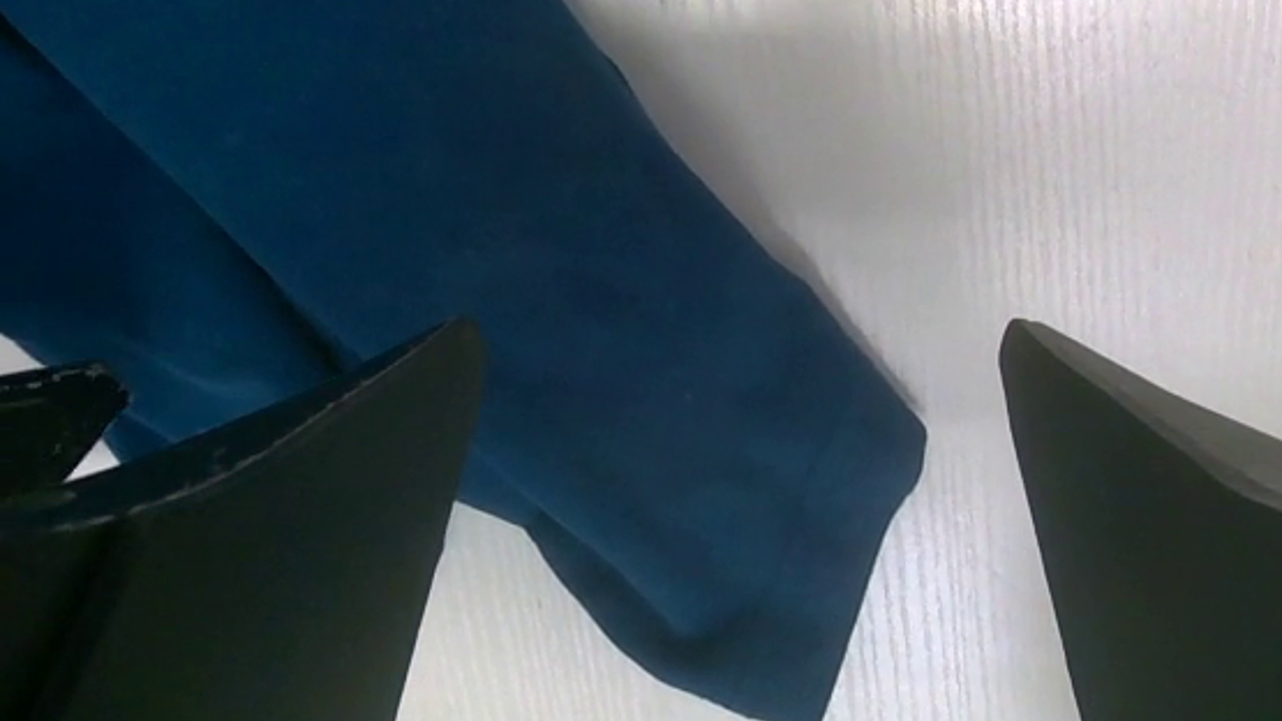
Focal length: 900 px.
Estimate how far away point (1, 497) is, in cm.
17.5
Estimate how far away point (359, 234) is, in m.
0.204
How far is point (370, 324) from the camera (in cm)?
20.6
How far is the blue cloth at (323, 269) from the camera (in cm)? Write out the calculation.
True span ≈ 14.7 cm
Endpoints: (123, 429), (597, 52)
Span in the image = √((597 - 123)² + (429 - 52)²) = 606 px
Distance from the camera = focal length × true span / span in the image = 900 × 14.7 / 606 = 21.8 cm
